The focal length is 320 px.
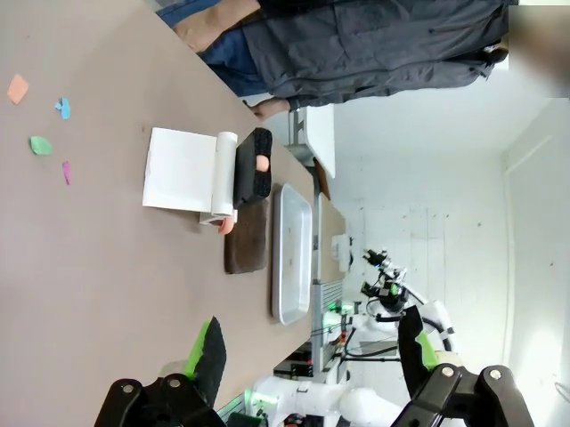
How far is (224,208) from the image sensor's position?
387mm

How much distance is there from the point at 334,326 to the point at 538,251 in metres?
2.19

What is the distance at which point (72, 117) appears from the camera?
0.853 ft

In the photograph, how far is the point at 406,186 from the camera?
12.222ft

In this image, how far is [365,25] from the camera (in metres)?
0.59

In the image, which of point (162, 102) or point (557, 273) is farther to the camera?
point (557, 273)

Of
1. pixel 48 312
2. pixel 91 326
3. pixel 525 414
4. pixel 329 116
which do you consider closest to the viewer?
pixel 525 414

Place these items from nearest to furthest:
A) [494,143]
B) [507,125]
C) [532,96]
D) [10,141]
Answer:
[10,141] < [532,96] < [507,125] < [494,143]

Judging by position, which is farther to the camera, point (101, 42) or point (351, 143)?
point (351, 143)

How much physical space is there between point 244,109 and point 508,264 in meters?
3.75

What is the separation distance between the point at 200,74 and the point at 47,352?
45.5cm

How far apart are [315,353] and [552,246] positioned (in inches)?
88.98

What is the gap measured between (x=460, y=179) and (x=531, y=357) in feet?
7.26

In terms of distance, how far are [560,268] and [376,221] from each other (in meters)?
2.22

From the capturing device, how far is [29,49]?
19.7 cm

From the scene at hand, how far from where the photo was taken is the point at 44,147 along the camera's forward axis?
23.0cm

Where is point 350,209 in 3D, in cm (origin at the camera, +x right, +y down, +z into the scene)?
(80.5, -11.0, 392.8)

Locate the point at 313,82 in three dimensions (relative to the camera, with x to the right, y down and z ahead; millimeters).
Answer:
(72, -340, 757)

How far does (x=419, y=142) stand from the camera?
3.40 metres

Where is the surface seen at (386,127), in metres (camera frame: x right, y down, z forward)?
(1.083, -0.966, 3.232)

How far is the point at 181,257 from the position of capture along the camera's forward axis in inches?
17.19

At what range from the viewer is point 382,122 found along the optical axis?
3.15 meters

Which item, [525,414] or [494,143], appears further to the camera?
[494,143]
